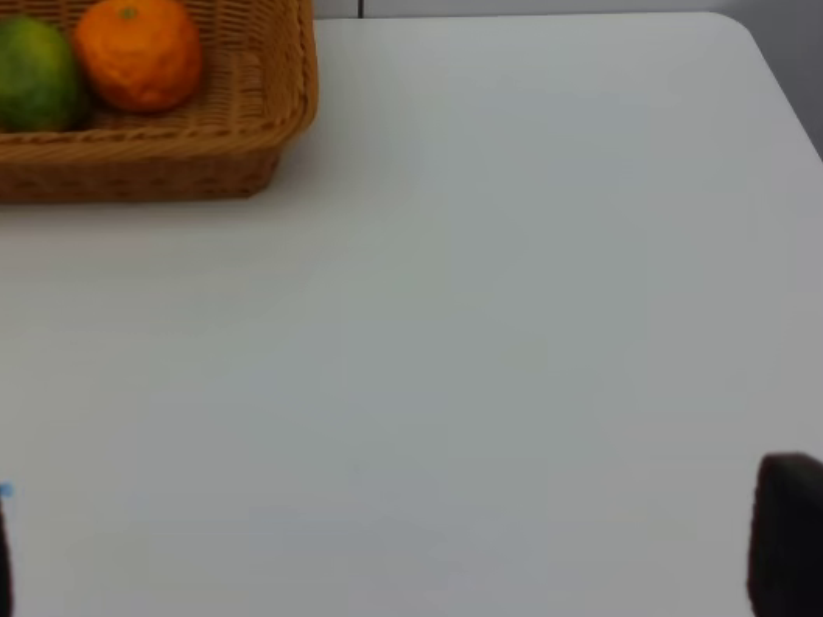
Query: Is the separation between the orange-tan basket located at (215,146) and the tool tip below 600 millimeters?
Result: yes
